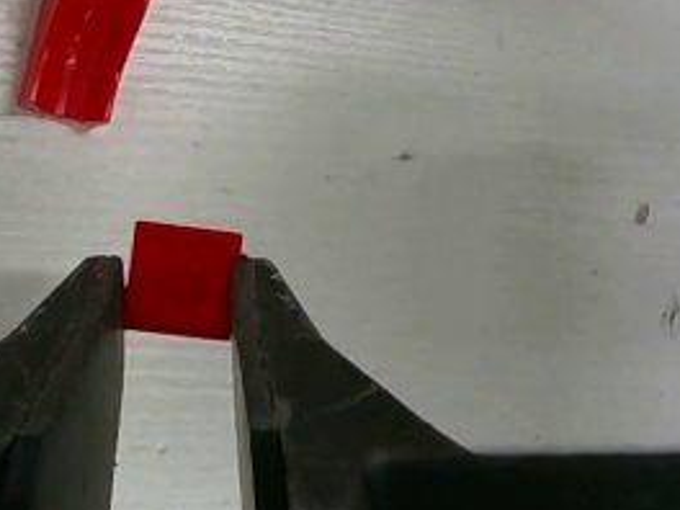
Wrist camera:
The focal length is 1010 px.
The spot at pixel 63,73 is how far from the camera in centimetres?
17.7 cm
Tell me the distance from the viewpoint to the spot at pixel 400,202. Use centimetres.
22.3 cm
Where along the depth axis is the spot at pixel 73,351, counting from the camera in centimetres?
10.3 cm
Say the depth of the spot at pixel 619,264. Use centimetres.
25.5 cm
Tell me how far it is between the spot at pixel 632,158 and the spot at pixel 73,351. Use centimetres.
18.6 cm
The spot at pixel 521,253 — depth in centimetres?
24.0 cm
